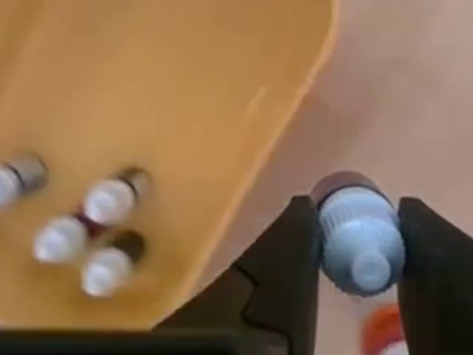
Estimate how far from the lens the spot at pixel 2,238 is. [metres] 0.282
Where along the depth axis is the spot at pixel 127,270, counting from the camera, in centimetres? 25.5
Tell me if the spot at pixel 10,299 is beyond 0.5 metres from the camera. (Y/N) N.
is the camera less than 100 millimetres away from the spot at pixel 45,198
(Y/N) N.
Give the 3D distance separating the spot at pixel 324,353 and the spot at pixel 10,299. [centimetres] 15.1
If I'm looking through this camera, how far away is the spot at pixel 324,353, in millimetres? 281
